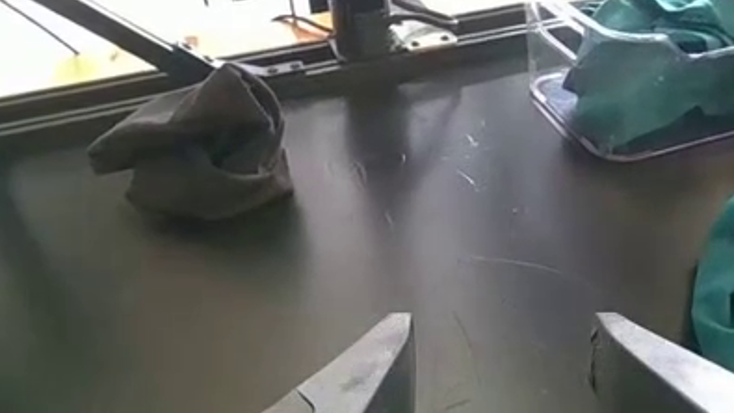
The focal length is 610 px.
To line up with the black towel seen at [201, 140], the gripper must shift left.
